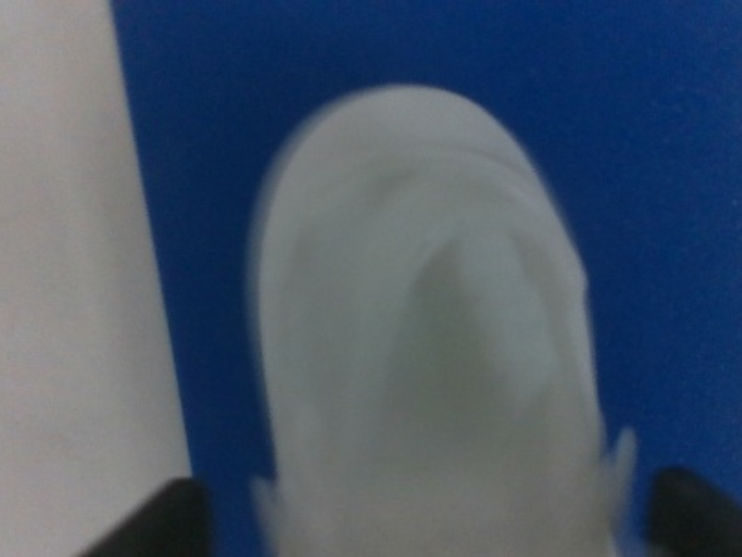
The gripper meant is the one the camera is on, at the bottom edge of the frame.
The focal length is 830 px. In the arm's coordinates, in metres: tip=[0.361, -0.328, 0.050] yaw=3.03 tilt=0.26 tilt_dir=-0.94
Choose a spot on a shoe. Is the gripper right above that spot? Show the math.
Shoe: at (435, 349)
Where the gripper would land: (450, 476)
Gap right in the picture ≈ -0.001 m
Gap up in the picture ≈ 0.022 m
Picture right, in the arm's axes = (cos(yaw), sin(yaw)) = (cos(3.03), sin(3.03)) = (-0.994, 0.111)
Picture up, in the arm's axes = (-sin(yaw), cos(yaw)) = (-0.111, -0.994)
Move = gap right × picture right + gap up × picture up = -0.001 × (-0.994, 0.111) + 0.022 × (-0.111, -0.994) = (-0.001, -0.022) m
Goal = tip + move = (0.361, -0.328) + (-0.001, -0.022) = (0.360, -0.350) m
Distance to move = √((-0.001)² + (-0.022)²) = 0.022 m
Lined up (within 0.02 m)? 0.022 ≥ 0.02, so no
